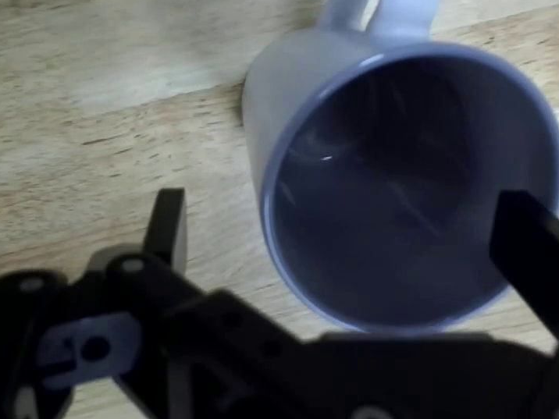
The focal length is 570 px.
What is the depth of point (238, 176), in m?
0.284
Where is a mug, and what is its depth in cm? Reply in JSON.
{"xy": [400, 126], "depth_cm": 24.8}
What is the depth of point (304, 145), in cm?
27.4
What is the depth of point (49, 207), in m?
0.280
